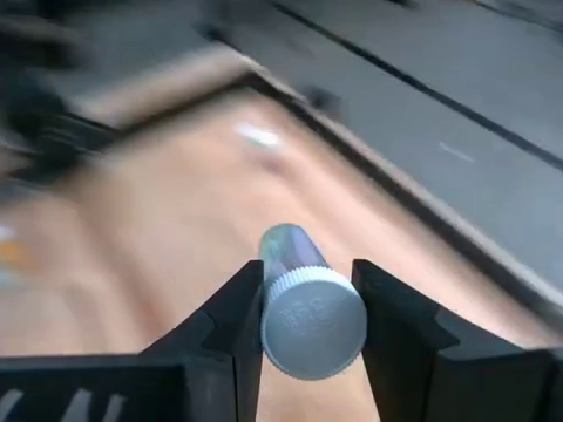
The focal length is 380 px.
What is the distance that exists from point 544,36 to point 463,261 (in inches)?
105.70

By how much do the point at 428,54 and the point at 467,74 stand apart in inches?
11.83

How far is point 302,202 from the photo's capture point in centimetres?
52.0

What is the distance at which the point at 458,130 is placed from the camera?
1892 millimetres

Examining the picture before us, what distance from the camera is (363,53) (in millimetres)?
2447

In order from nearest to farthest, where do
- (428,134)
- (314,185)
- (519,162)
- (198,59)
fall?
1. (314,185)
2. (198,59)
3. (519,162)
4. (428,134)

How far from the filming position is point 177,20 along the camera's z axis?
2963 millimetres

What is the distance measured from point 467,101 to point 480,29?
0.84 meters

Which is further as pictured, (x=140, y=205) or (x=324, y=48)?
(x=324, y=48)

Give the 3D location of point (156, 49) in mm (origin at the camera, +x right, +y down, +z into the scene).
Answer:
(-889, -1147, 2677)

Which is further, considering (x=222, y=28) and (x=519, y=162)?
(x=222, y=28)

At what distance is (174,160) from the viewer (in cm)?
59.6

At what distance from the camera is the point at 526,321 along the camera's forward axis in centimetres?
38.9

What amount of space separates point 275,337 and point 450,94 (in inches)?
90.91

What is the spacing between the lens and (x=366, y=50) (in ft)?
8.05

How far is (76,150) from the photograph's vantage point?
0.60 m

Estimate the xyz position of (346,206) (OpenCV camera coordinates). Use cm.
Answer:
(8.7, -0.5, 50.8)
